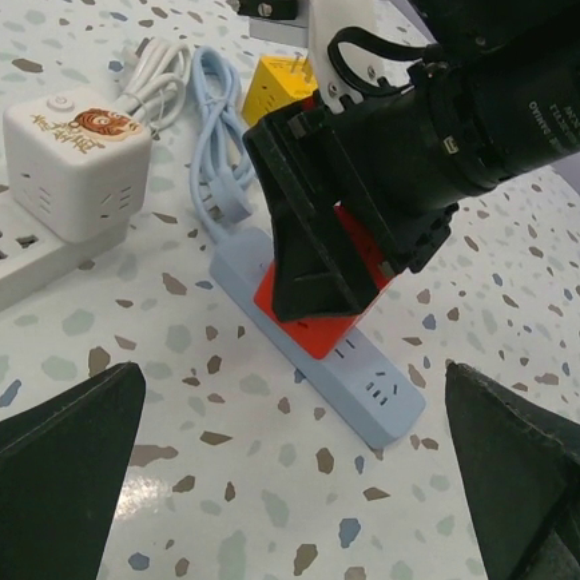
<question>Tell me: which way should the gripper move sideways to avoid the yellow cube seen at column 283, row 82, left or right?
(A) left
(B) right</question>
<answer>B</answer>
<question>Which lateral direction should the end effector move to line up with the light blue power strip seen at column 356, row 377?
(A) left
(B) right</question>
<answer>B</answer>
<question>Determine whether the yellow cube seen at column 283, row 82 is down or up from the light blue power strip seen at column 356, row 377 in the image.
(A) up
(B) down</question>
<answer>A</answer>
